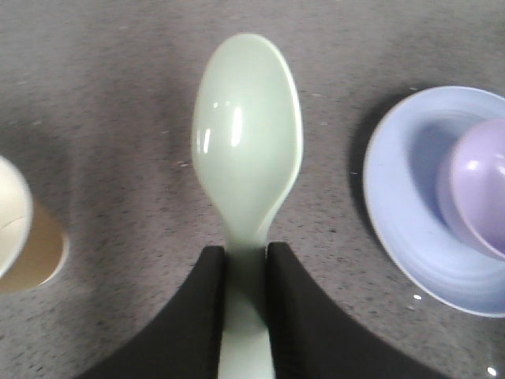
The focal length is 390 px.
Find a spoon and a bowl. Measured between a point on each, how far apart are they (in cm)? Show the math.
Spoon: pixel (246, 133), depth ≈ 11.9 cm
Bowl: pixel (470, 181), depth ≈ 38.7 cm
Difference across the image ≈ 22.1 cm
Depth difference = 38.7 - 11.9 = 26.8 cm
Total distance = √(difference across the image² + depth difference²) = √(22.1² + 26.8²) = 34.7 cm
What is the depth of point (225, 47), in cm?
13.2
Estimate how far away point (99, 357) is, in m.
0.309
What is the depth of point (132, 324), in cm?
32.0
